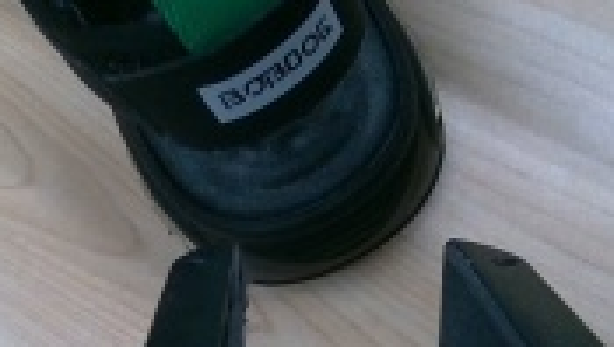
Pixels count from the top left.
**Question:** I want to know how far point <292, 194> is from point <542, 145>.
A: 1.4 in B: 2.7 in C: 0.8 in
**Answer:** B

**Question:** I want to know how far point <398, 61> is from point <61, 341>.
A: 4.3 in B: 8.6 in C: 6.1 in D: 12.2 in
**Answer:** A

**Question:** I want to know how far point <5, 57> is from point <342, 243>.
A: 4.5 in B: 3.2 in
**Answer:** A

**Question:** Point <173, 8> is how far from the camera?
A: 0.9 in B: 0.4 in C: 2.0 in D: 4.2 in
**Answer:** D

